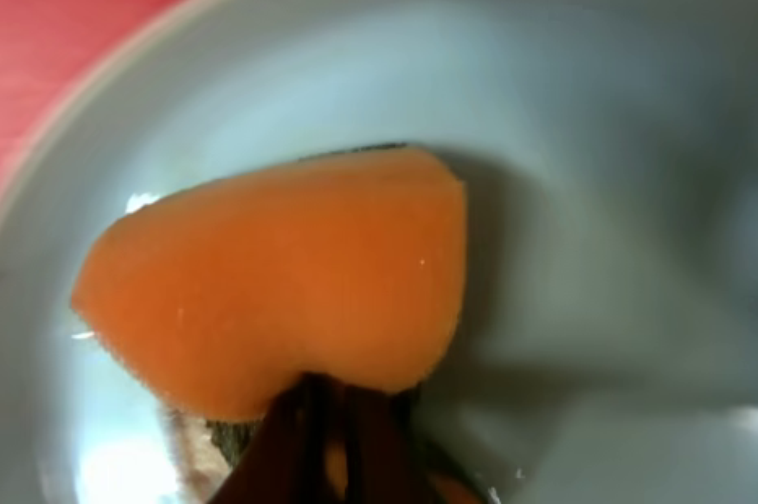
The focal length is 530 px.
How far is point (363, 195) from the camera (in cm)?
9.3
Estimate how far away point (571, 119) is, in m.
0.10
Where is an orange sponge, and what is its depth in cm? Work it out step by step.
Location: (278, 275)
Edge pixels: (91, 324), (465, 254)
Span in the image = sqrt((465 - 91)^2 + (324 - 254)^2) = 380 px
True span: about 6.9 cm
Distance = focal length * true span / span in the image = 530 * 6.9 / 380 = 9.6 cm
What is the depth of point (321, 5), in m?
0.09
